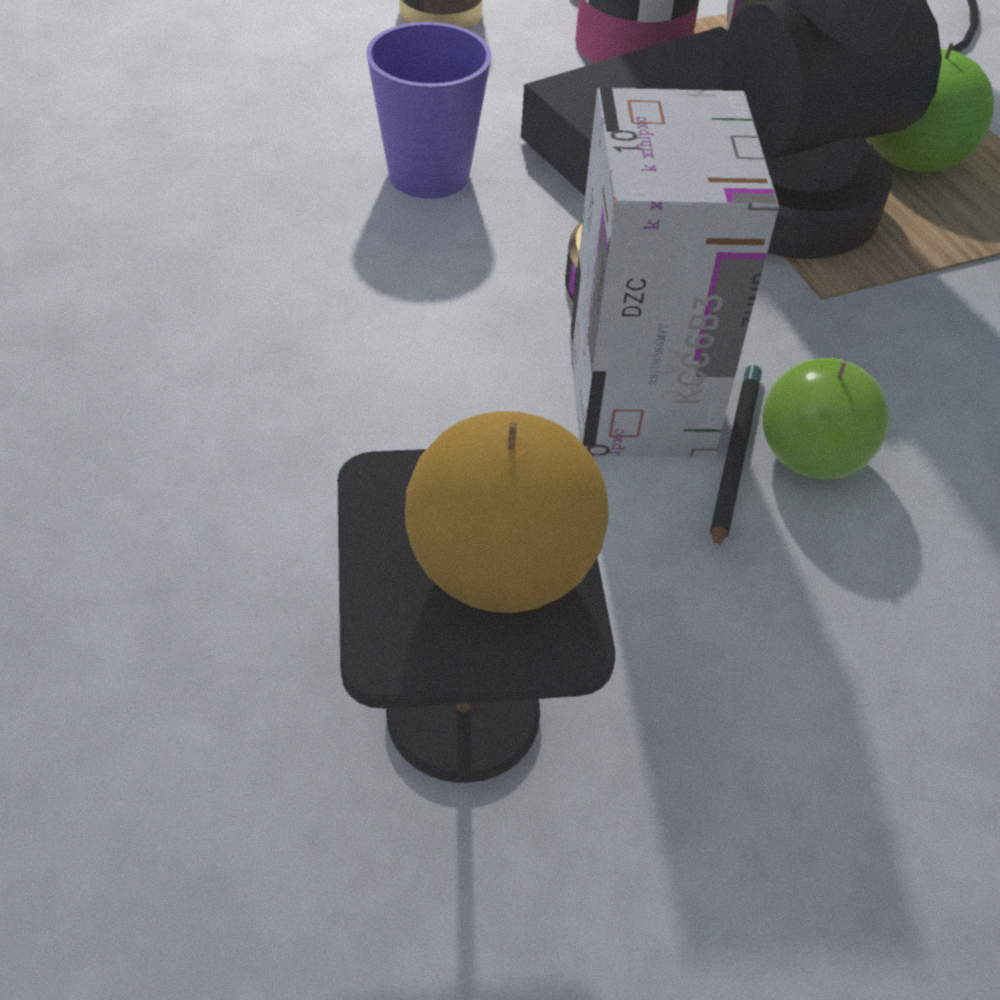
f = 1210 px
Tell me the distance between the camera and the cup at x=428, y=113. 0.725 m
How much farther than the box at x=666, y=268 is the pen at x=735, y=456 from the camera? 0.083 m
farther from camera: point x=481, y=73 or point x=77, y=95? point x=77, y=95
Point x=815, y=237 — depth? 0.735 m
